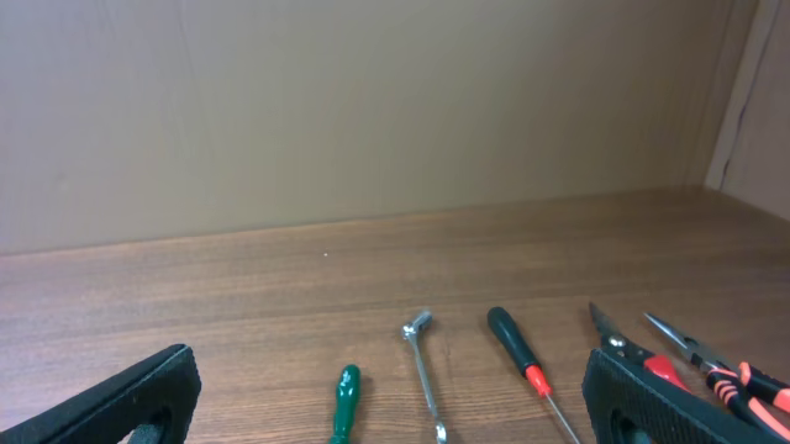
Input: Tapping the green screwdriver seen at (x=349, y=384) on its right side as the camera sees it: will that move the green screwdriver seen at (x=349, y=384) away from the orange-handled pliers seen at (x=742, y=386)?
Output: Yes
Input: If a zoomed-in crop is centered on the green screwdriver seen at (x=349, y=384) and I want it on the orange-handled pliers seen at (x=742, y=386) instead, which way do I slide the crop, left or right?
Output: Right
